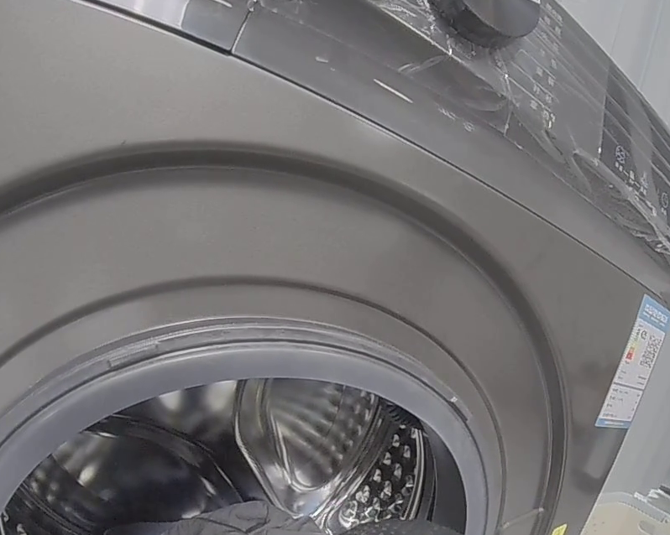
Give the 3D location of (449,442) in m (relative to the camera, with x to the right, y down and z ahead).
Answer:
(0.061, 0.097, 0.222)

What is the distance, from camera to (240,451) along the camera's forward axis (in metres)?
0.483

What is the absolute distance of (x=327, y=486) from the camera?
56.1cm

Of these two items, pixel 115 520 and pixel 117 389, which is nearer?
pixel 117 389

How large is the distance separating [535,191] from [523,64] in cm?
6.5

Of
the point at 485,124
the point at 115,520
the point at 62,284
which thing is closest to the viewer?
the point at 62,284

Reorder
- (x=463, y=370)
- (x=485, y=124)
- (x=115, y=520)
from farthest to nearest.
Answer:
(x=115, y=520)
(x=463, y=370)
(x=485, y=124)

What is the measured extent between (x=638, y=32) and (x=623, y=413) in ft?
4.111

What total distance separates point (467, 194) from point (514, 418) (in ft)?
0.490

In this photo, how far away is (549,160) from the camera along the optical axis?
207 millimetres

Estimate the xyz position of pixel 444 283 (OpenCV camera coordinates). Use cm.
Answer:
(5.4, 0.8, 21.1)

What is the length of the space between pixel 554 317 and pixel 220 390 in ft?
1.176

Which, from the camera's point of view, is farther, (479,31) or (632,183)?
(632,183)

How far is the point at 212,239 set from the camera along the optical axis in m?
0.172

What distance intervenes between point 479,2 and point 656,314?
10.84 inches

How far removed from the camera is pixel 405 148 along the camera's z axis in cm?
18.0

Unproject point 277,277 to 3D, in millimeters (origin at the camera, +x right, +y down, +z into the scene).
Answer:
(-24, 4, 184)

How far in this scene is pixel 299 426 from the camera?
1.708 ft

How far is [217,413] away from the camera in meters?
0.467

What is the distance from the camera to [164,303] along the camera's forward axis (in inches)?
6.62

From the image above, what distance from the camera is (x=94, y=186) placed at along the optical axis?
0.151 meters

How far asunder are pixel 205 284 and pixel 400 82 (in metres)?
0.112

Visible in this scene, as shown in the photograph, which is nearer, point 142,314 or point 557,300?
point 142,314
